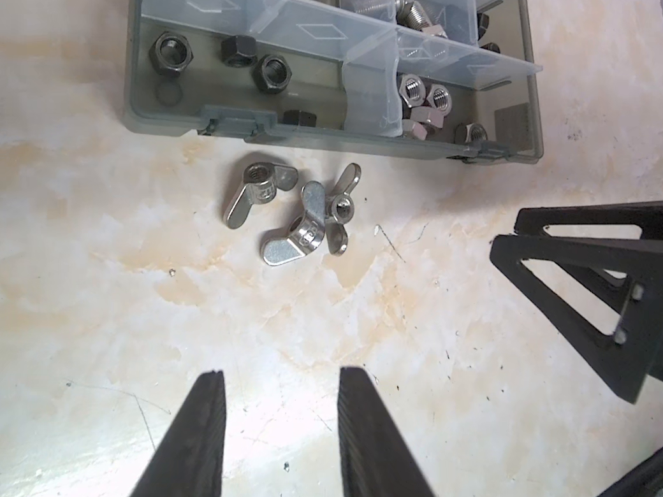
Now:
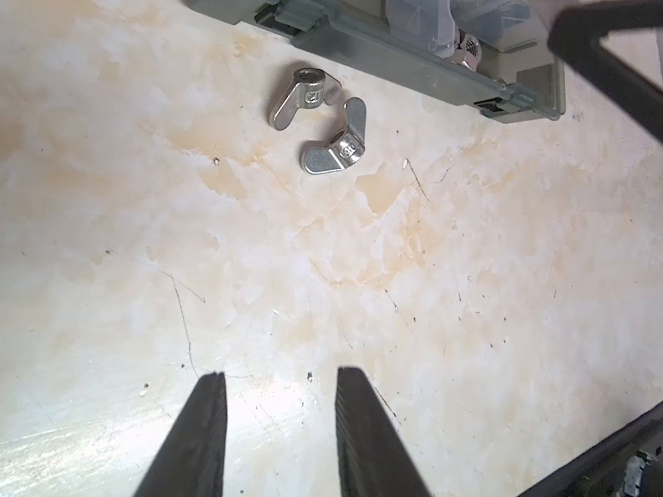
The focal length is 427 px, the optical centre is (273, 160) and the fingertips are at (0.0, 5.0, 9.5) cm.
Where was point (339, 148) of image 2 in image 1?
[298, 236]
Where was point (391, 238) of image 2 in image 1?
[366, 310]
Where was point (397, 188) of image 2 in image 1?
[369, 257]
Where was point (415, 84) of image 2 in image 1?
[378, 151]
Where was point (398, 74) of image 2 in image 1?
[355, 149]
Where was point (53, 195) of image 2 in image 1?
[11, 340]
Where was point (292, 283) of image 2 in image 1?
[262, 376]
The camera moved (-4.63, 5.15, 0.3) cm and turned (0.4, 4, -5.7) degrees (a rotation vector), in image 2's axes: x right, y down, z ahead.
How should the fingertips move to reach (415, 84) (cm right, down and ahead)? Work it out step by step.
In image 1: (378, 151)
Lens distortion: small
Corrected for the turn = (378, 151) rotated by (-0.4, -4, 5.7) degrees = (347, 163)
Shift in y = 163 - 84 = 79 px
Pixels from centre = 163 - 160 = 3 px
Depth = (focal length * move down - pixels from centre * move ahead) / shift = (427 * 5.15 - 3 * 0.3) / 79 = (2199.05 - 0.9) / 79 = 2198.15 / 79 = 27.8 cm
Right of the camera: about 9.3 cm
Down from the camera: about -4.6 cm
Offset = (right, down, depth) - fingertips = (9.3, -4.6, 27.8) - (0.0, 5.0, 9.5) = (9.3, -9.6, 18.3) cm
Would the fingertips close on that exact spot? no
